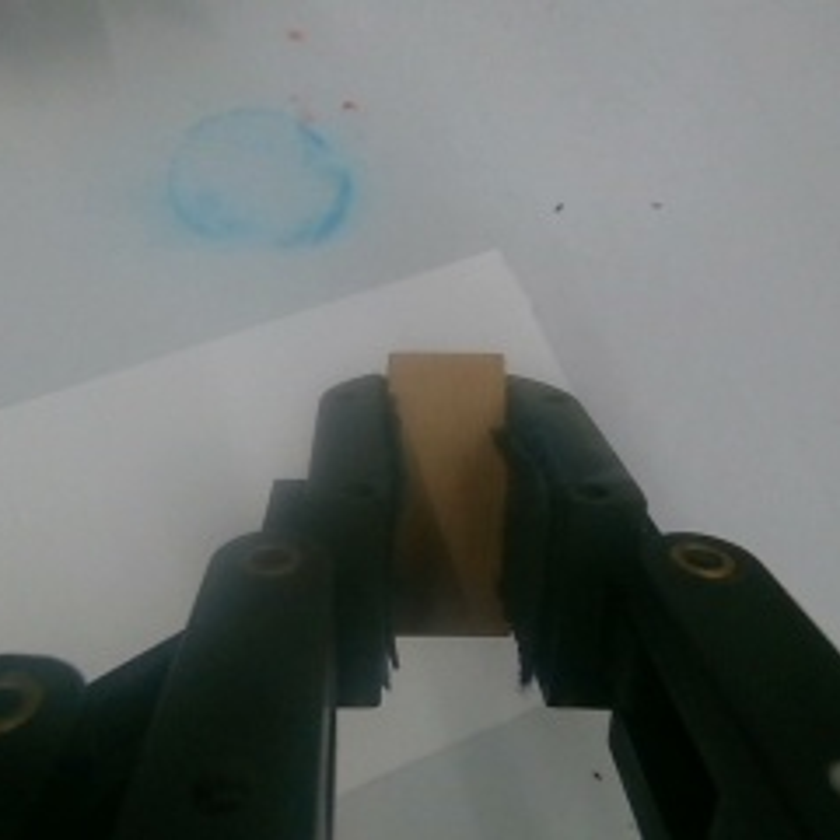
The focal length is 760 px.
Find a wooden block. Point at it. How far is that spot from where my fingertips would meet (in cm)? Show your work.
Where the fingertips would meet: pixel (440, 463), depth ≈ 11.2 cm
Wooden block: pixel (446, 491), depth ≈ 9.7 cm
Forward = object depth - fingertip depth = 9.7 - 11.2 = -1.5 cm
Right of the fingertips ≈ 0.0 cm
Down from the fingertips ≈ 0.3 cm
Total distance = √(forward² + right² + down²) = √((-1.5)² + 0.0² + 0.3²) = 1.5 cm
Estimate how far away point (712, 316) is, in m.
0.207
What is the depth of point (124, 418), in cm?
17.7
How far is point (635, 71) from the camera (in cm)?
23.5
